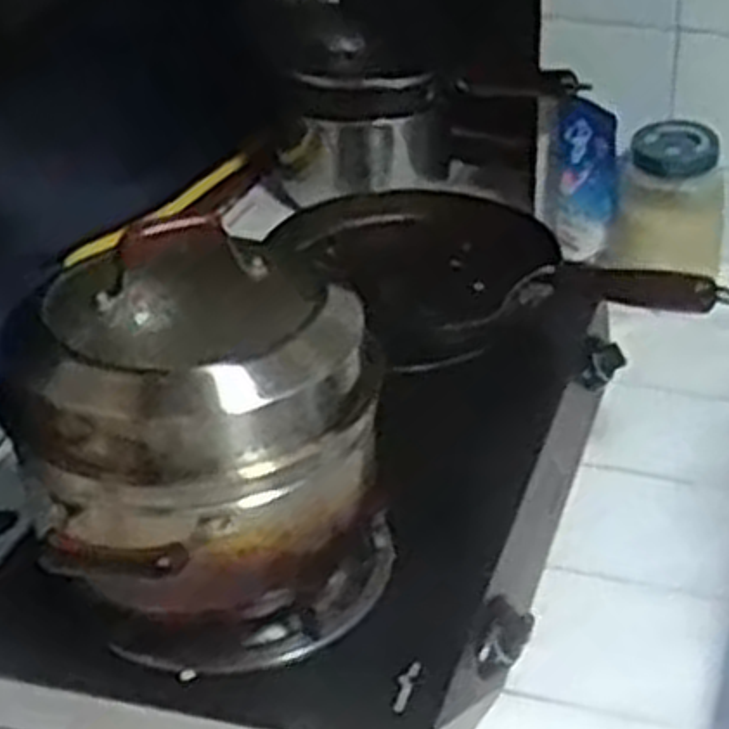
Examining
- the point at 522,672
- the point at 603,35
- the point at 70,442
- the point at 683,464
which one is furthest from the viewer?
the point at 603,35

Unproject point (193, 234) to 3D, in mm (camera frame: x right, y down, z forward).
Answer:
(-105, -80, 843)

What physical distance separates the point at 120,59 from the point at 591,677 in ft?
2.925

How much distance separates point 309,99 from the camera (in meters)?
1.543

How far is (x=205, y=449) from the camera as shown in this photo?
2.864 feet

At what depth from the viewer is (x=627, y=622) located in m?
1.001

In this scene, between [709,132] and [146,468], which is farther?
[709,132]

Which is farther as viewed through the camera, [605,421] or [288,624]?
[605,421]

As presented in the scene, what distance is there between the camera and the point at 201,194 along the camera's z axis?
1.567 meters

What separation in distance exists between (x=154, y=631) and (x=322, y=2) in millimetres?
851

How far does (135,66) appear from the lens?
4.935 feet

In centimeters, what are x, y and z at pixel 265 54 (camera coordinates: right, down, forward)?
(-10.6, -34.8, 153.1)

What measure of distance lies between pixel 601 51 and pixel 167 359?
2.362 feet

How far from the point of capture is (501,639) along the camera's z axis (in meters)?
0.912

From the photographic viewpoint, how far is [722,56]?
4.397 ft

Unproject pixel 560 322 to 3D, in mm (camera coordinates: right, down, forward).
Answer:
(187, -40, 1221)

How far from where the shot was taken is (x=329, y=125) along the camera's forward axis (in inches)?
60.86

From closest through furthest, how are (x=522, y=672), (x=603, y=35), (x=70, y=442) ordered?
1. (x=70, y=442)
2. (x=522, y=672)
3. (x=603, y=35)

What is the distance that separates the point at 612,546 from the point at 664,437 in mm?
156

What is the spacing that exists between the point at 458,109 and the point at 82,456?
767 mm

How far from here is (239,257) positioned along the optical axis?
0.861m

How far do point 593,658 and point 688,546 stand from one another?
13.8 centimetres

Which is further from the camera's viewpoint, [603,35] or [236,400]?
[603,35]
